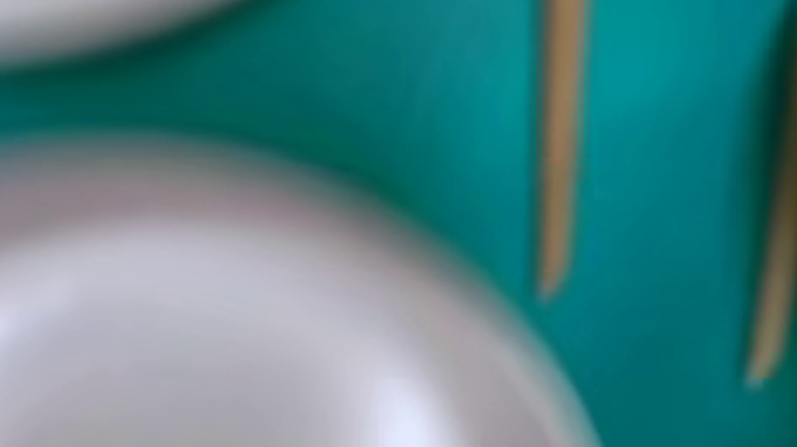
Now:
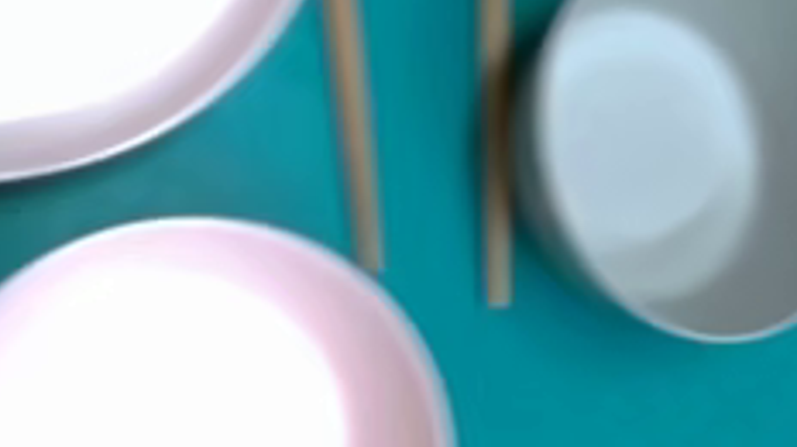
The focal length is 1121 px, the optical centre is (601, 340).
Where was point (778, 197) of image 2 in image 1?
out of view
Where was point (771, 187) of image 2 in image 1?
out of view
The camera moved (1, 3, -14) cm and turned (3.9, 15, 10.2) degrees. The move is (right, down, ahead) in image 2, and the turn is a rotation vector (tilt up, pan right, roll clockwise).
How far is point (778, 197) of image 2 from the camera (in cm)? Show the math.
Match in image 1: out of view, so can't triangulate
Estimated depth: about 37.3 cm
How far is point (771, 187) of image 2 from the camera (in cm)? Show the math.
Match in image 1: out of view, so can't triangulate
Estimated depth: about 37.6 cm
